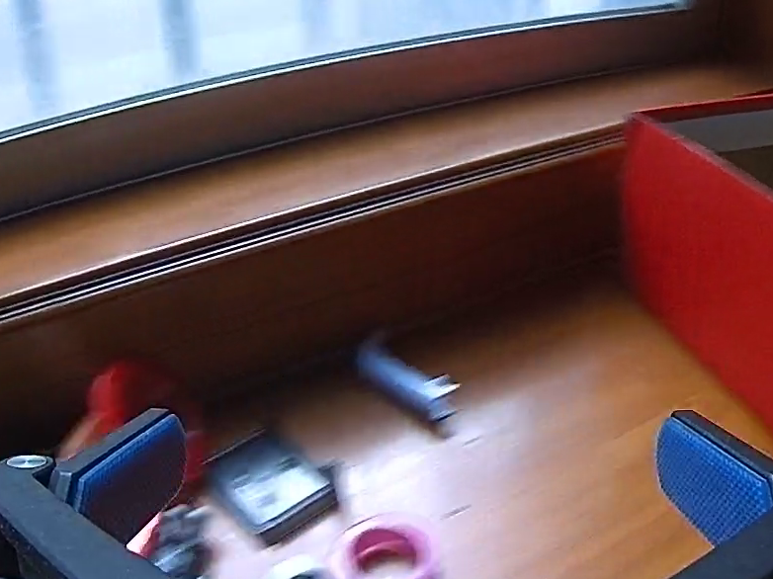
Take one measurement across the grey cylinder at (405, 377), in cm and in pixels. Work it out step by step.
Actual span ≈ 6.5 cm
Opposite edges: (360, 344), (454, 414)
Span in the image = √((454 − 360)² + (414 − 344)²) = 117 px
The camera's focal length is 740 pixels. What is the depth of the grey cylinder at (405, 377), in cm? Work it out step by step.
Depth = focal length × actual span ÷ span in the image = 740 × 6.5 ÷ 117 = 41.1 cm
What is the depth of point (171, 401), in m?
0.363
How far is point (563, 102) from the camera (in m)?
0.513
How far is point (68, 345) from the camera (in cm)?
33.0
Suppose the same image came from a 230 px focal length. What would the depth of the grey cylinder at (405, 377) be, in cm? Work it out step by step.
Depth = focal length × actual span ÷ span in the image = 230 × 6.5 ÷ 117 = 12.8 cm
